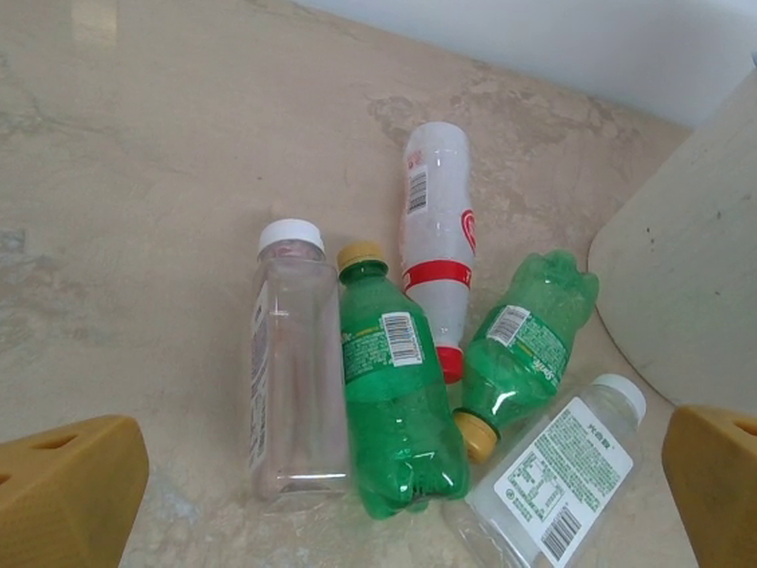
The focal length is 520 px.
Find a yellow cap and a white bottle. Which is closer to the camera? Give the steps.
Yellow cap: pixel (478, 437), depth ~ 30.3 cm
White bottle: pixel (437, 220), depth ~ 37.3 cm
Comparison: 30.3 < 37.3
Closer to the camera: yellow cap
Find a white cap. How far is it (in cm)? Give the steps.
Location: (612, 381)
Edges: (603, 375), (644, 409)
Span in pixels = sqrt((644 - 603)**2 + (409 - 375)**2) = 53 px
Actual span ~ 3.4 cm
Depth = focal length * actual span / span in pixels = 520 * 3.4 / 53 = 33.4 cm
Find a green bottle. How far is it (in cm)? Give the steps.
Location: (517, 352)
Edges: (476, 334), (561, 377)
Span in pixels = sqrt((561 - 476)**2 + (377 - 334)**2) = 95 px
Actual span ~ 6.0 cm
Depth = focal length * actual span / span in pixels = 520 * 6.0 / 95 = 32.8 cm
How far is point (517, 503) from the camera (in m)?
0.278
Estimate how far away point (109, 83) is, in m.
0.395
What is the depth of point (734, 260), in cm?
33.7
